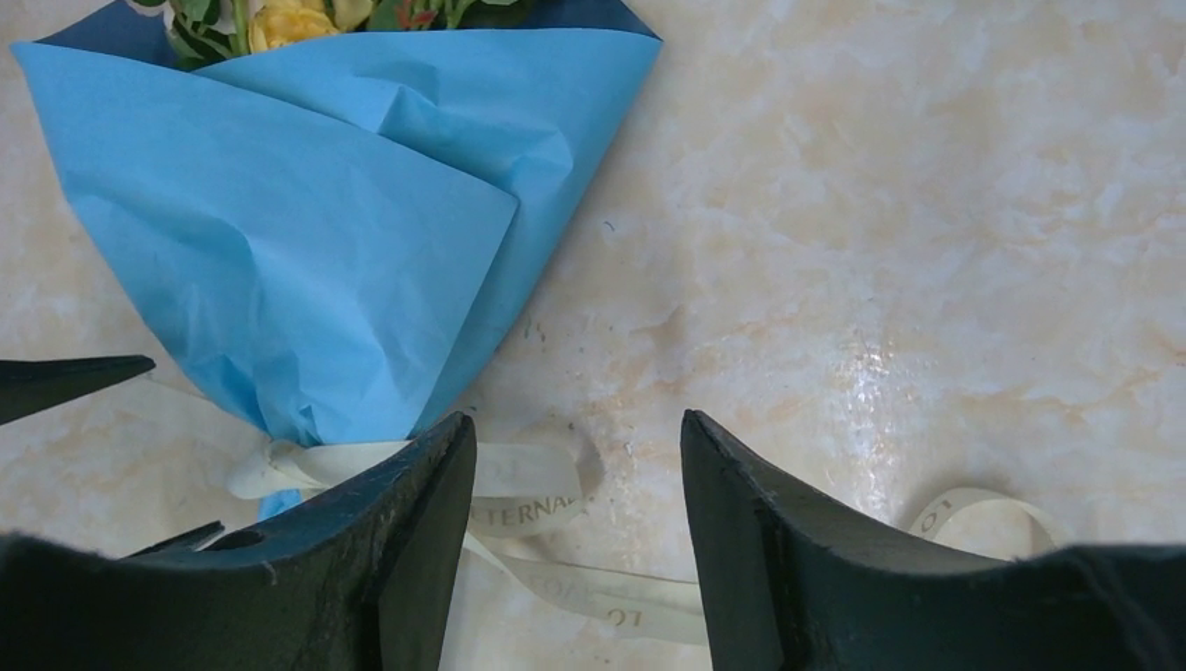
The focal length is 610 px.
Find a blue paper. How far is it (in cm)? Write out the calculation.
Pixel: (323, 188)
Endpoints: (336, 39), (337, 443)
Apparent size = √((337 - 336)² + (443 - 39)²) = 404 px
Real size ≈ 16.8 cm
Depth = focal length × real size / apparent size = 610 × 16.8 / 404 = 25.4 cm
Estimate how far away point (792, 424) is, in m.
0.28
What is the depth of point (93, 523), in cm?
37.1
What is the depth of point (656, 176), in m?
0.29
